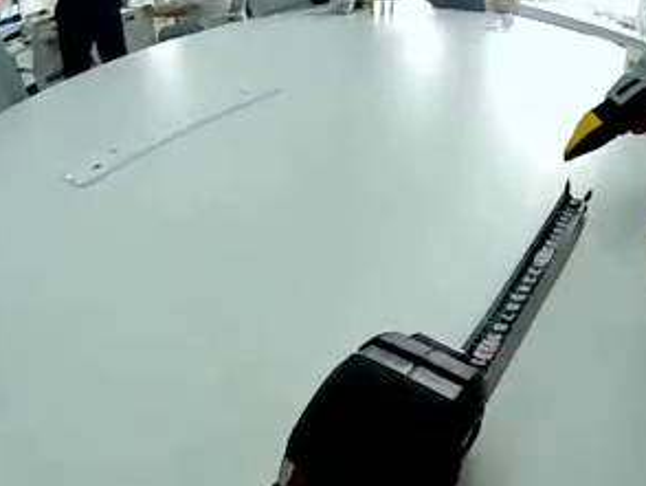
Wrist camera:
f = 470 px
From the camera's point of view, which is nearer: the spot at (x=319, y=348) or the case near (x=374, y=460)?
The nearer one is the case near (x=374, y=460).
Report the point-to-point distance between the spot at (x=438, y=177) and the case near (x=374, y=460). Give it in millimetres.
Just about 329 mm.
How far is the spot at (x=484, y=5) from me, looking through this camera? Give it in millimetres.
1734 mm or so.
Estimate how far from the lens the spot at (x=73, y=212) is. Give it in millimetres.
It's roughly 391 mm from the lens.
What distance separates the spot at (x=484, y=5) from the spot at (x=631, y=359)? Give it in millimetres.
Around 1933 mm, point to point.
Compare the spot at (x=438, y=177) with the spot at (x=631, y=359): which one is closer to the camera?
Looks like the spot at (x=631, y=359).
